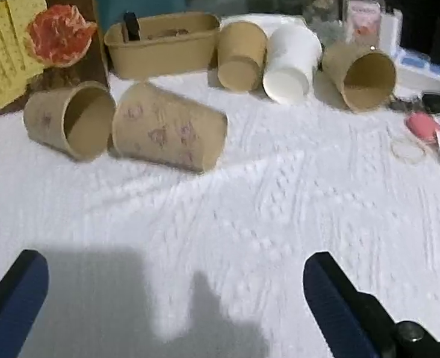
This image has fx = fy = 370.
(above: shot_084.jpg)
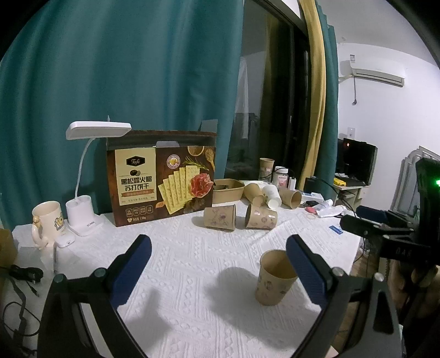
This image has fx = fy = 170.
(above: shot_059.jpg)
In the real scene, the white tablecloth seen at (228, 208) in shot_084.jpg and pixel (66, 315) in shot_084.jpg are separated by 0.147 m, point to point.
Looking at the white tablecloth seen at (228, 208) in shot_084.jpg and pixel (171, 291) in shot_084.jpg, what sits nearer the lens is pixel (171, 291) in shot_084.jpg.
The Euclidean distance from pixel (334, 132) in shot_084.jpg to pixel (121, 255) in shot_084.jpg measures 0.244 m.
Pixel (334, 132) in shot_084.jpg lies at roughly 0.369 m from the camera.
